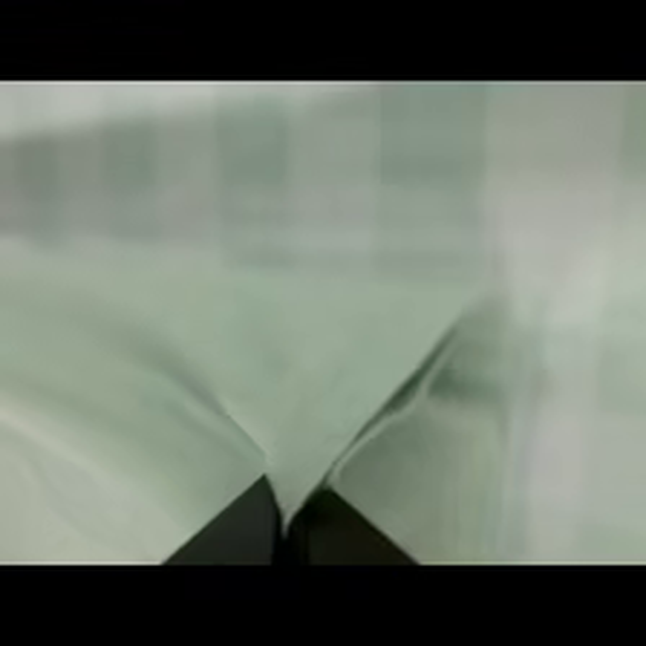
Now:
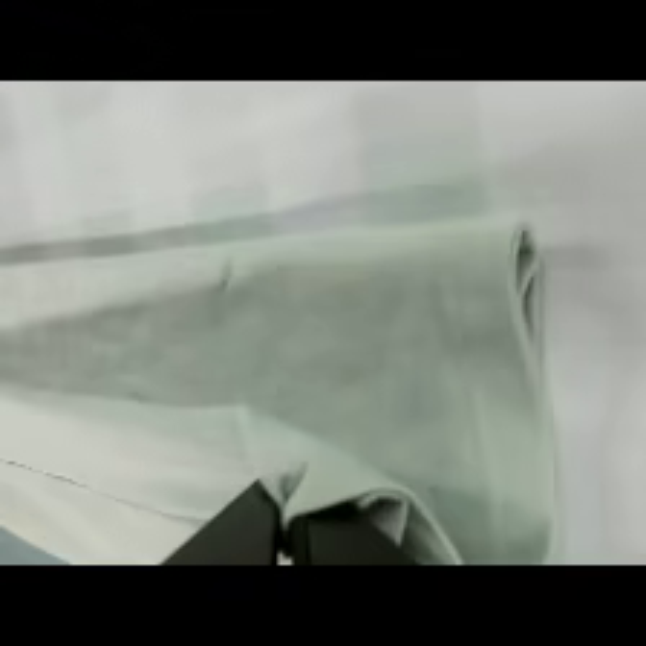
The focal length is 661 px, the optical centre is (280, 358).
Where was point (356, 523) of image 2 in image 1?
on the gripper
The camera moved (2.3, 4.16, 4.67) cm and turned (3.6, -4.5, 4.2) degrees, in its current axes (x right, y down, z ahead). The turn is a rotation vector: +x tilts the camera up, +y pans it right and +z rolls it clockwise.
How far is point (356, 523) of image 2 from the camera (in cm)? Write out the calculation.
In image 1: it moves with the camera, so can't triangulate
Estimated depth ~ 15.1 cm
